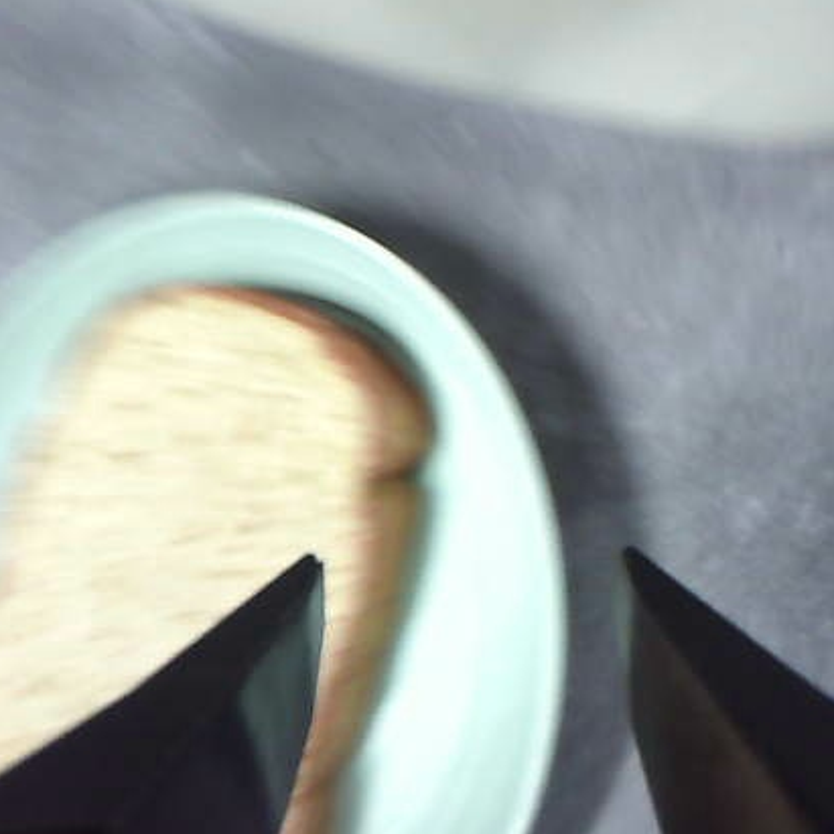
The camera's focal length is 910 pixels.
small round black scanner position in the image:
Not visible.
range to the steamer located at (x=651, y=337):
No steamer visible.
side offset from the fingertips to the plate located at (x=498, y=526):
Right 0.7 cm.
